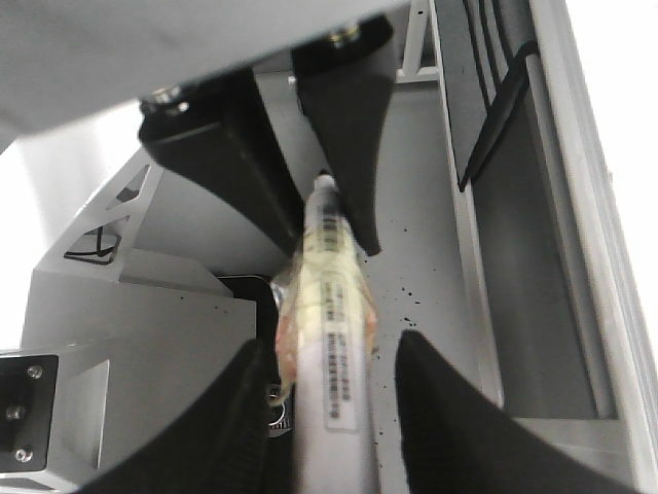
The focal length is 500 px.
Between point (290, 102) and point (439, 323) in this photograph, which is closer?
point (439, 323)

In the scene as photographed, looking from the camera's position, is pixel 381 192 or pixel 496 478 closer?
pixel 496 478

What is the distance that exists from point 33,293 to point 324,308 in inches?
17.57

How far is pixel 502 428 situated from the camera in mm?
77

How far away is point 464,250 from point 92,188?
0.47 metres

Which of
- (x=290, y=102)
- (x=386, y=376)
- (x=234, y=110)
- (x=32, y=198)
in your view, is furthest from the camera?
(x=290, y=102)

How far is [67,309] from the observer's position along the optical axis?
49.8 cm

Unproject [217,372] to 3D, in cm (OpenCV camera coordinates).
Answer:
(-17.0, 19.9, 74.2)

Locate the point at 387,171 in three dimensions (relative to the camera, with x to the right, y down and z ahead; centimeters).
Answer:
(13.1, -15.7, 122.0)

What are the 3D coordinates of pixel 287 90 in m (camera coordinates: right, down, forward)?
(-0.119, -0.377, 1.301)

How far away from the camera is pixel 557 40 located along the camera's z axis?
0.29 m

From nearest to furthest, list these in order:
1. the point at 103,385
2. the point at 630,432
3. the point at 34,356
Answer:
the point at 630,432 → the point at 34,356 → the point at 103,385

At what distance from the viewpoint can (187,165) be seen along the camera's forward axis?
11.7cm

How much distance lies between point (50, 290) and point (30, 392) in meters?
0.17

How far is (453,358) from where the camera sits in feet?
3.49

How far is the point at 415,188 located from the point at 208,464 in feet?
3.81

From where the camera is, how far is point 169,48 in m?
0.07

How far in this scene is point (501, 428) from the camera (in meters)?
0.08

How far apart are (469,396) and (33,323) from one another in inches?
18.79

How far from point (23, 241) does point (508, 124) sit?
48.9 centimetres

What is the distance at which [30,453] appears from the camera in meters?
0.33

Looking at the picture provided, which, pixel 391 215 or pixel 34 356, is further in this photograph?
pixel 391 215

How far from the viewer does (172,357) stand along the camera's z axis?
2.103 feet
